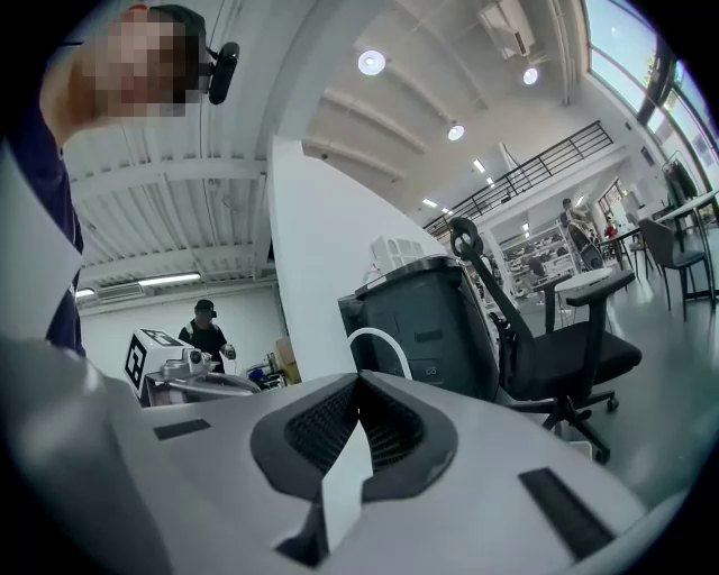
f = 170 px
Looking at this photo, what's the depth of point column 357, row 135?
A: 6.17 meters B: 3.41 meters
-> B
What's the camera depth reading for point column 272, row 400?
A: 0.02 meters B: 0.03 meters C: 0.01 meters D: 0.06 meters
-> D
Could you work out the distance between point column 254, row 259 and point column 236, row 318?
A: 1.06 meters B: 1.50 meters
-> B
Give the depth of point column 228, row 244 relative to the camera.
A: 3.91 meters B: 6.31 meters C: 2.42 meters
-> C
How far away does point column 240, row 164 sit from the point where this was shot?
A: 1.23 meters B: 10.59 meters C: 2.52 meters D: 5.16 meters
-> A
